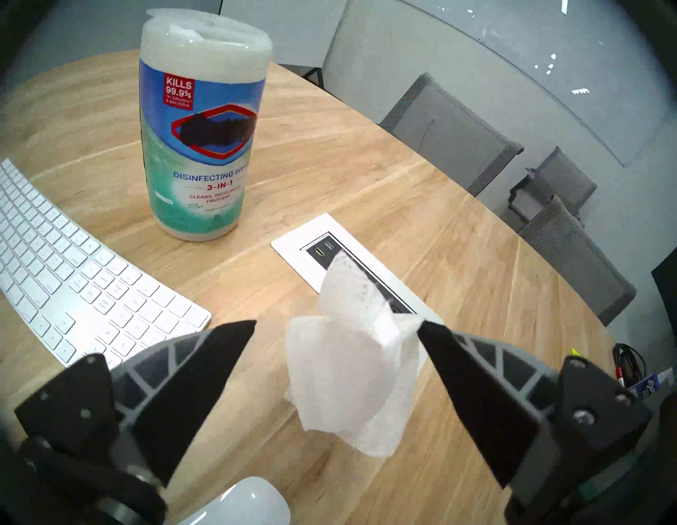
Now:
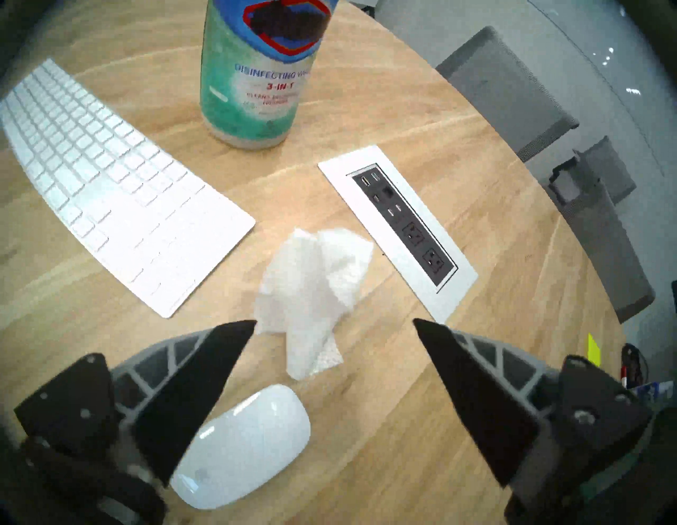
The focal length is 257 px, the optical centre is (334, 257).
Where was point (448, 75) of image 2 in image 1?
[392, 128]
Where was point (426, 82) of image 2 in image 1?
[371, 140]
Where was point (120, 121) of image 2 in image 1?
[76, 228]
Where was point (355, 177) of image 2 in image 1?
[308, 249]
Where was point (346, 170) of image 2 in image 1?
[300, 244]
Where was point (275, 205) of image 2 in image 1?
[231, 292]
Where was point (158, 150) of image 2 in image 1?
[113, 256]
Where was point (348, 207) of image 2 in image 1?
[304, 281]
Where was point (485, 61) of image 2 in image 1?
[425, 106]
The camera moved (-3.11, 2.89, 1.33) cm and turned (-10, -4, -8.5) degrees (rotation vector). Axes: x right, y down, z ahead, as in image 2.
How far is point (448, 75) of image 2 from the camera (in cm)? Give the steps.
Same point in image 1: (392, 128)
Lens distortion: too large to triangulate
Estimated depth ≈ 81.1 cm
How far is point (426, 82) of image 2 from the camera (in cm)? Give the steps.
Same point in image 1: (371, 140)
Lens distortion: too large to triangulate
Estimated depth ≈ 57.5 cm
